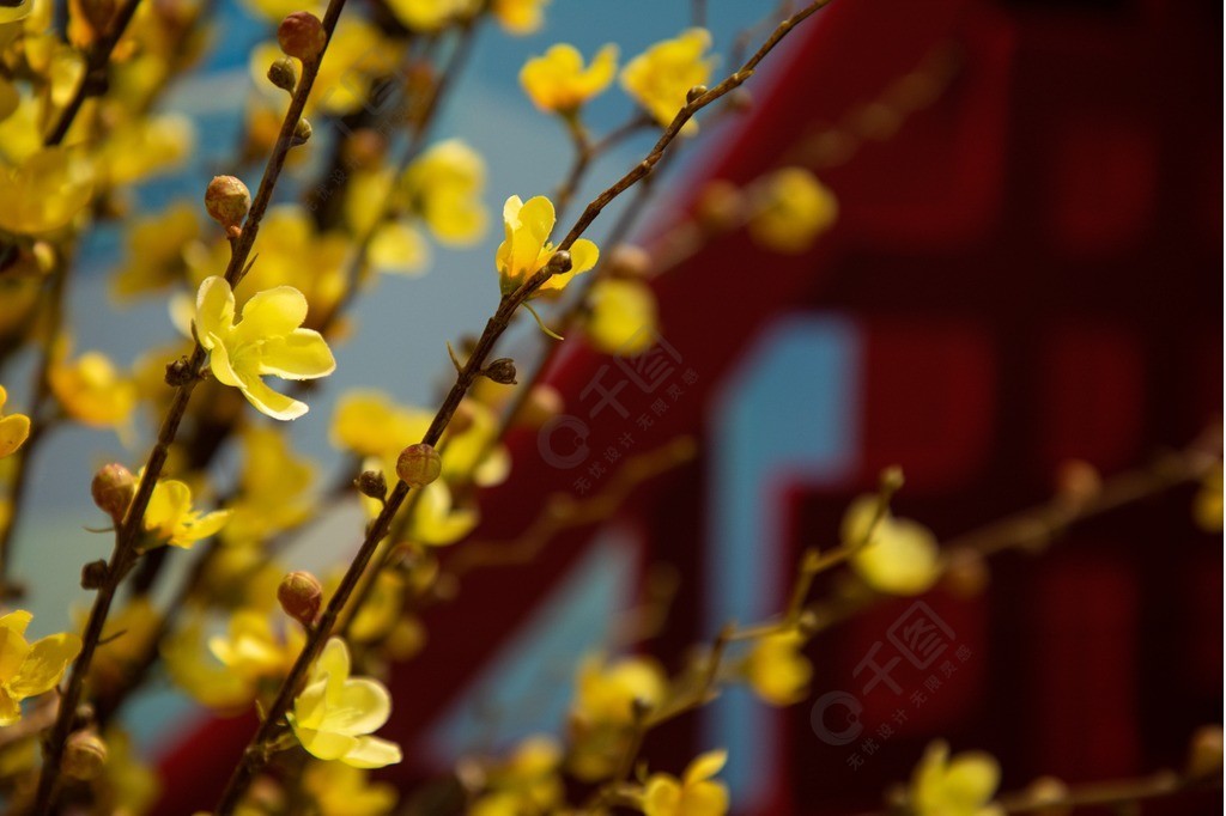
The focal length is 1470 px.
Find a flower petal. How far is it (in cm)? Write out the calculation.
Position in the image: (297, 355)
Endpoints: (260, 357), (335, 358)
Size in the image = sqrt((335 - 260)^2 + (358 - 357)^2) = 75 px
Physical size ≈ 1.3 cm
Depth = focal length * physical size / size in the image = 1470 * 1.3 / 75 = 25.5 cm
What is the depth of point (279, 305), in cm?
25.1
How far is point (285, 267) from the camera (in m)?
0.363
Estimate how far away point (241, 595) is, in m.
0.377
